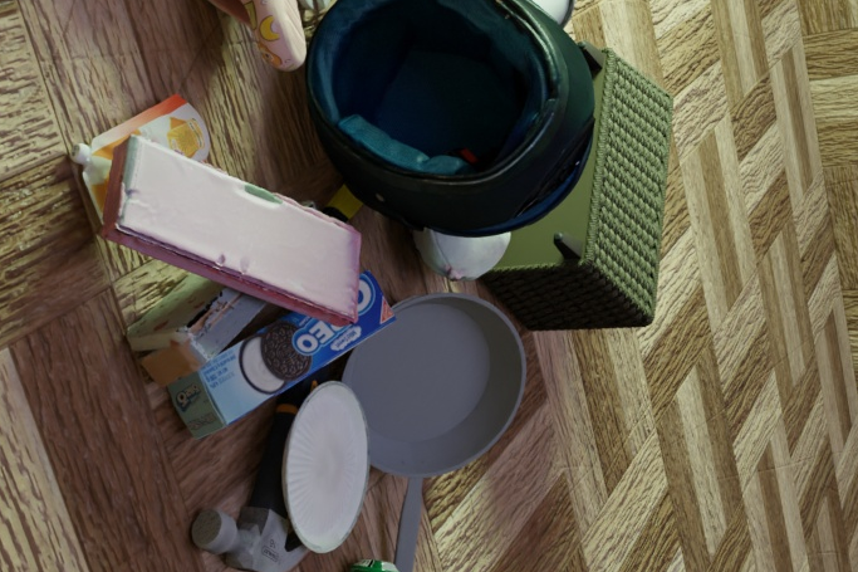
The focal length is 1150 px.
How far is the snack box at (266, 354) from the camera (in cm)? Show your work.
Opposite edges: (178, 416), (383, 293)
Actual size across the line of sight ≈ 21.1 cm
Size in pixels = √((383 - 178)² + (416 - 293)²) = 239 px
Distance from the camera = focal length · actual size / size in pixels = 1150 · 21.1 / 239 = 101.5 cm
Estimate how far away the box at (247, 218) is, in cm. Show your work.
Opposite edges: (108, 182), (358, 282)
Actual size across the line of sight ≈ 21.6 cm
Size in pixels = √((358 - 108)² + (282 - 182)²) = 269 px
Distance from the camera = focal length · actual size / size in pixels = 1150 · 21.6 / 269 = 92.3 cm
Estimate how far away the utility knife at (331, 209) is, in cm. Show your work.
Opposite edges: (281, 194), (359, 274)
Actual size across the line of sight ≈ 10.9 cm
Size in pixels = √((359 - 281)² + (274 - 194)²) = 112 px
Distance from the camera = focal length · actual size / size in pixels = 1150 · 10.9 / 112 = 111.9 cm
